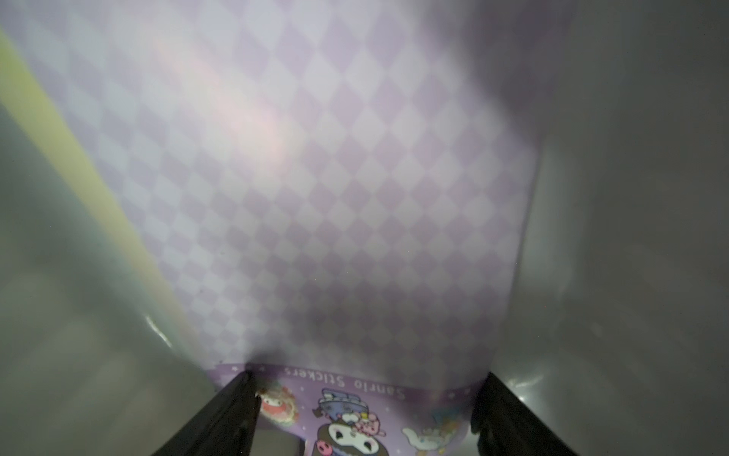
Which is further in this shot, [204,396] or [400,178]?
[204,396]

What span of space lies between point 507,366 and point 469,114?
9.5 centimetres

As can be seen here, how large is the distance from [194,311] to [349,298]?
0.053 meters

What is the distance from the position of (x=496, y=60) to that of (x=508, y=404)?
0.083 m

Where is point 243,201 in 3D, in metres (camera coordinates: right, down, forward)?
(-0.029, -0.007, 0.062)

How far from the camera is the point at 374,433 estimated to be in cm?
9.2

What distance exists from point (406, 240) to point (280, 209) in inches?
1.27

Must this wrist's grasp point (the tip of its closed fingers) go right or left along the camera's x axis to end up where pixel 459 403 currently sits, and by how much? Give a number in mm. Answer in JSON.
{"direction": "right", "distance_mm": 31}

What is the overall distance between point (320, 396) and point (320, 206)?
2.50 inches

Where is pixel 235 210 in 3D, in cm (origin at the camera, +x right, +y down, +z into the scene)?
(-3.1, -0.5, 6.3)

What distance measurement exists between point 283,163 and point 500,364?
0.106 m

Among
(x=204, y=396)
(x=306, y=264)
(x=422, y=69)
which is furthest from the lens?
(x=204, y=396)

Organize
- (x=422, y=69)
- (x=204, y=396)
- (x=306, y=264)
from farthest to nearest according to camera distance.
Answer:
1. (x=204, y=396)
2. (x=306, y=264)
3. (x=422, y=69)

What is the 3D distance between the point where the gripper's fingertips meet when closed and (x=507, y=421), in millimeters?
47

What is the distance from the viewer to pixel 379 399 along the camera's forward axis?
8.5 centimetres

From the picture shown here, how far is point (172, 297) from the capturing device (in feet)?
0.278

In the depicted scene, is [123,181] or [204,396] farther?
[204,396]

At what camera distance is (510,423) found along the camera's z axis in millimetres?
68

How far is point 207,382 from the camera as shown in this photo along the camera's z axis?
0.353ft

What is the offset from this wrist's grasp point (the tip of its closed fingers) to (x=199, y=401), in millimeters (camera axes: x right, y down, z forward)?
(-70, 17, 15)

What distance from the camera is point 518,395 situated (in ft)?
0.359

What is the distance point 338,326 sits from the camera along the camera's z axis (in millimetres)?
78

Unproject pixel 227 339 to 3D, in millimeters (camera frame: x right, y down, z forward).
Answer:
(-45, 33, 86)

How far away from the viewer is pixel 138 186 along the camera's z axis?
0.065 meters

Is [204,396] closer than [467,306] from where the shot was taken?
No

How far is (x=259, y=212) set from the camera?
0.063 m
